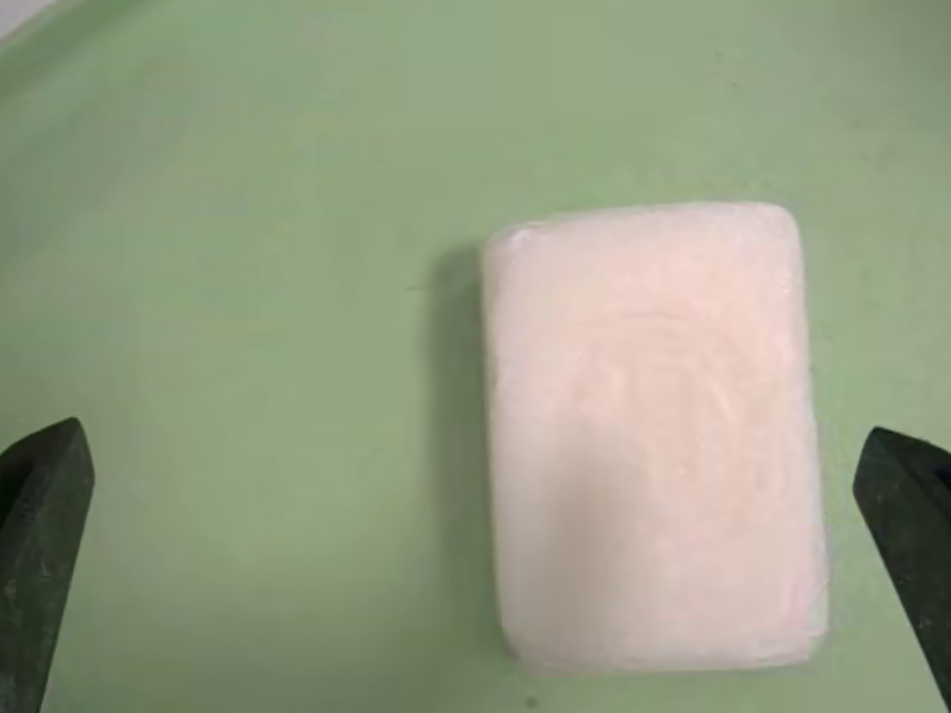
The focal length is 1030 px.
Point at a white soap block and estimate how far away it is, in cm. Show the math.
Location: (659, 523)
Opposite edges: (637, 209), (668, 669)
Apparent span = √((668 − 637)² + (669 − 209)²) = 461 px
Actual span ≈ 8.5 cm
Distance = focal length × actual span / apparent span = 1030 × 8.5 / 461 = 19.0 cm
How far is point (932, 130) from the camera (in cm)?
21.4
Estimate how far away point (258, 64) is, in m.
0.234
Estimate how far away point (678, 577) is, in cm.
18.4
